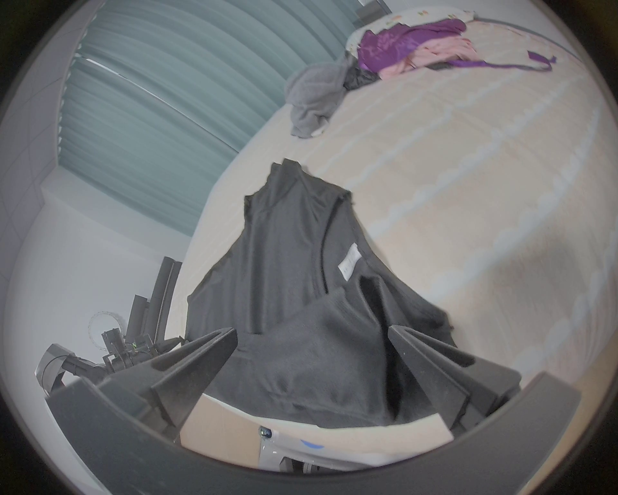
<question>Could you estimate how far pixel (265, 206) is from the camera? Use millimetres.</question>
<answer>302 mm.</answer>
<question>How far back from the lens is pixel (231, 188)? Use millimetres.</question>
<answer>680 mm.</answer>
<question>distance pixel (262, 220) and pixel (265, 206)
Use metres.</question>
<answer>0.029 m.</answer>
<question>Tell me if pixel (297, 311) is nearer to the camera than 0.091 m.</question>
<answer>No.</answer>
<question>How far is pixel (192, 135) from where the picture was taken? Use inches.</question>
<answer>46.6 in.</answer>
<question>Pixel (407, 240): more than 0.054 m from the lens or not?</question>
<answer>Yes.</answer>
